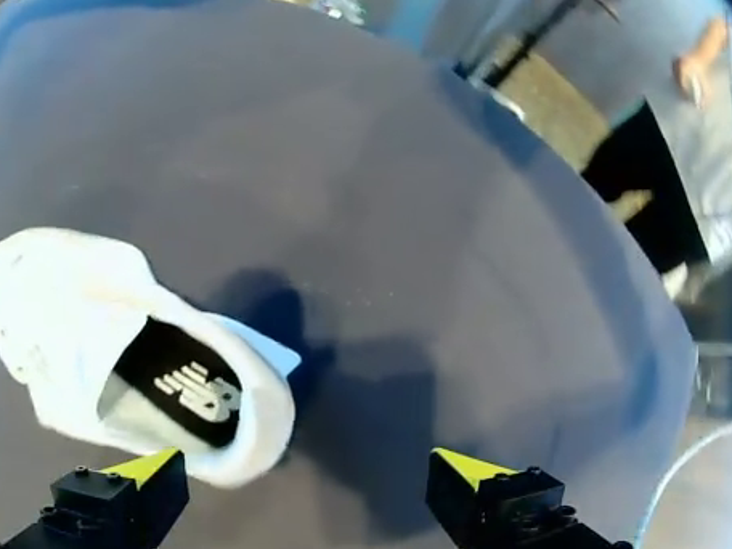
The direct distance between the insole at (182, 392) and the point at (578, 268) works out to 39.7 centimetres.
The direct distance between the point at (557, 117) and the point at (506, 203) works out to 171.7 centimetres.
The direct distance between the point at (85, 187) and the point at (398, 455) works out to 36.4 centimetres.
